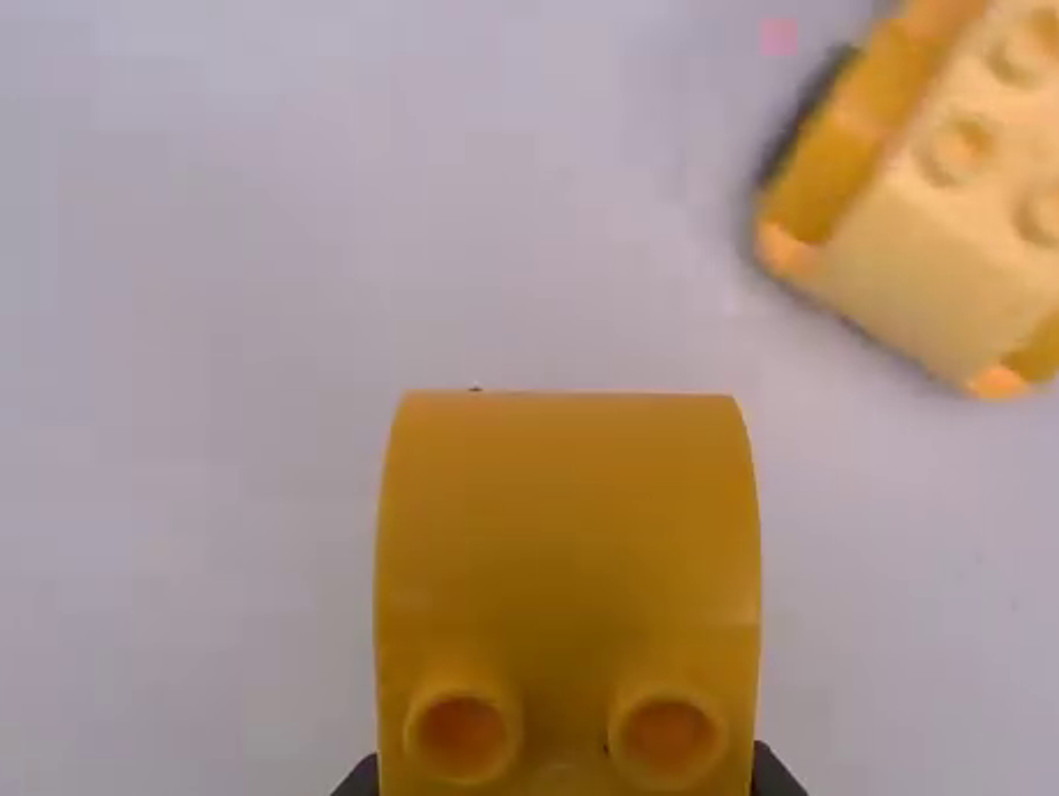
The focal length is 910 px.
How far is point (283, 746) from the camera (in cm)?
19.5
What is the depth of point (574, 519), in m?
0.074
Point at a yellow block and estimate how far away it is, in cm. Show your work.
Location: (569, 533)
Opposite edges: (378, 695), (757, 695)
Size in the image = 757 - 378 = 379 px
Physical size ≈ 3.1 cm
Depth = focal length * physical size / size in the image = 910 * 3.1 / 379 = 7.4 cm
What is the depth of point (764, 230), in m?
0.152
